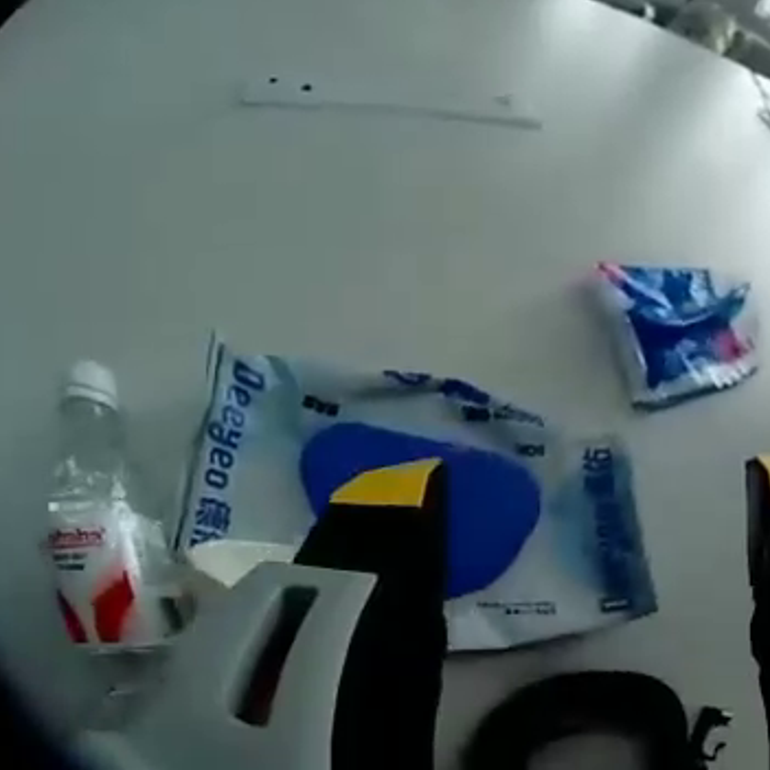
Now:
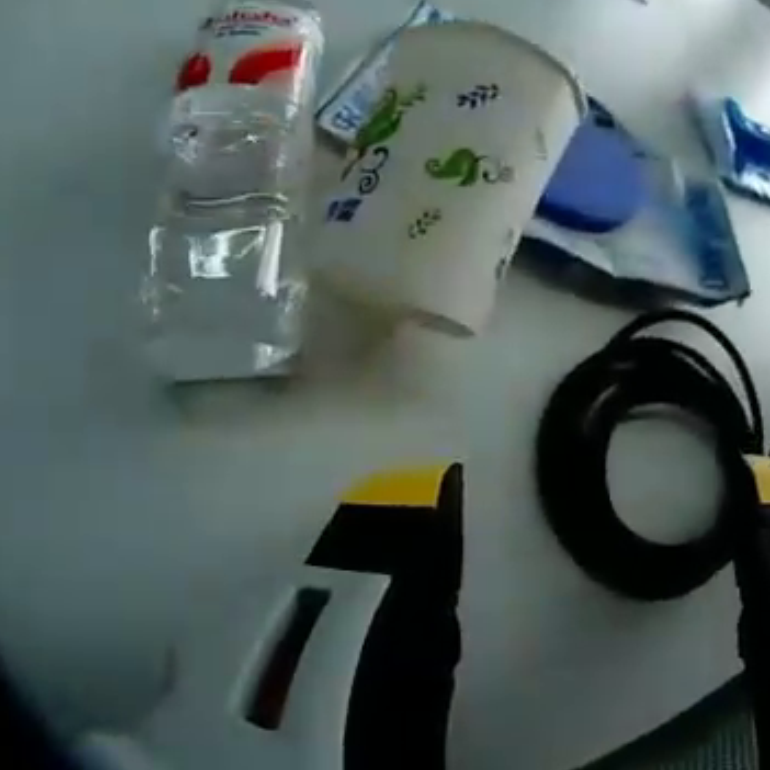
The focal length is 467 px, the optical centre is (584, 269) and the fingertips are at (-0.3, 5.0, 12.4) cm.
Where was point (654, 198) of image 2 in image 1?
[548, 501]
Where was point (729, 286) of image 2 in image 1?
[634, 605]
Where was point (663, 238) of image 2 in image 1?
[559, 560]
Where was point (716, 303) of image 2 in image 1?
[623, 620]
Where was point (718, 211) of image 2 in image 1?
[624, 500]
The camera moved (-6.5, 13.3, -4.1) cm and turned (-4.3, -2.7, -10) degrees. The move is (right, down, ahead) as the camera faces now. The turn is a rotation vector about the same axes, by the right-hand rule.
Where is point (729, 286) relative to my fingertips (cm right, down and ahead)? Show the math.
Same point in image 1: (634, 605)
Lens distortion: too large to triangulate
Depth ≈ 22.0 cm
Right of the camera ≈ 7.1 cm
Down from the camera ≈ 0.8 cm
Offset = (right, down, depth) − fingertips = (7.1, 0.8, 22.0) − (-0.3, 5.0, 12.4) = (7.4, -4.2, 9.6) cm
Between the fingers? no
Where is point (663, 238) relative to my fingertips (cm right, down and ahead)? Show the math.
Same point in image 1: (559, 560)
Lens distortion: too large to triangulate
Depth ≈ 23.8 cm
Right of the camera = (x − centre x) × depth ÷ focal length = (663 − 584) × 23.8 ÷ 467 = 4.0 cm
Down from the camera = (y − centre y) × depth ÷ focal length = (238 − 269) × 23.8 ÷ 467 = -1.6 cm
Offset = (right, down, depth) − fingertips = (4.0, -1.6, 23.8) − (-0.3, 5.0, 12.4) = (4.3, -6.6, 11.4) cm
Between the fingers? no
